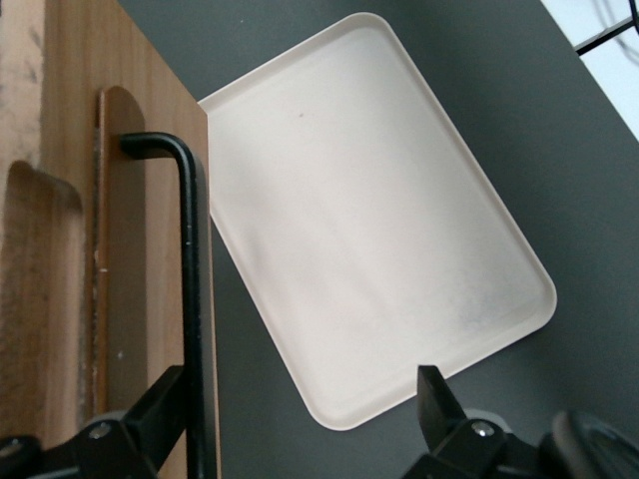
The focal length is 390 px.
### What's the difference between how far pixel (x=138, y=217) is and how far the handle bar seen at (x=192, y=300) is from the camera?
2.8 cm

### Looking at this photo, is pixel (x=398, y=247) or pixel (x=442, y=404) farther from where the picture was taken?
pixel (x=398, y=247)

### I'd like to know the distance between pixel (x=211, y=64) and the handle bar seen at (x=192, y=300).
39.1 cm

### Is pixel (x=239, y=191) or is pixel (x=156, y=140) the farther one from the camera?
pixel (x=239, y=191)

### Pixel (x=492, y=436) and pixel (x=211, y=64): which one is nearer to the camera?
pixel (x=492, y=436)

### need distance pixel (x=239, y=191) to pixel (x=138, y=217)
25.8 cm

